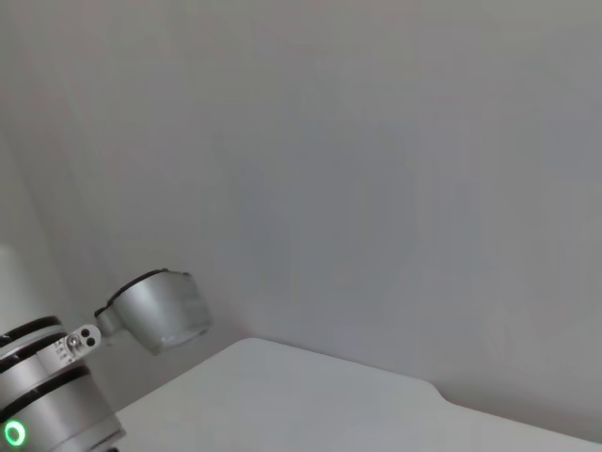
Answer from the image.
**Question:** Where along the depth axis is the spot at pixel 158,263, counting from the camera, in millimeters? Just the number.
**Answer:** 1019

